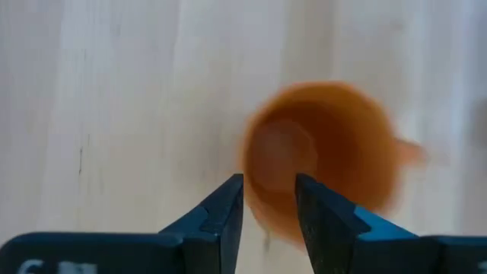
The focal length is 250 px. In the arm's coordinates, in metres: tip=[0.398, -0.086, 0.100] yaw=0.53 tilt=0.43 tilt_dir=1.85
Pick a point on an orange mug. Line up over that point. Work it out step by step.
Orange mug: pixel (320, 134)
Going straight down, the gripper lands at: (244, 170)
Error right in the image: about 0.064 m
Error up in the image: about 0.031 m
Image right, in the arm's axes = (cos(yaw), sin(yaw)) = (cos(0.53), sin(0.53)) = (0.863, 0.506)
Image up, in the arm's axes = (-sin(yaw), cos(yaw)) = (-0.506, 0.863)
Move = error right * image right + error up * image up = 0.064 * (0.863, 0.506) + 0.031 * (-0.506, 0.863) = (0.040, 0.059) m
Goal = tip + move = (0.398, -0.086) + (0.040, 0.059) = (0.438, -0.027) m
Length of the move = sqrt(0.040^2 + 0.059^2) = 0.071 m
Lined up to begin with (within 0.02 m)? 0.071 >= 0.02, so no
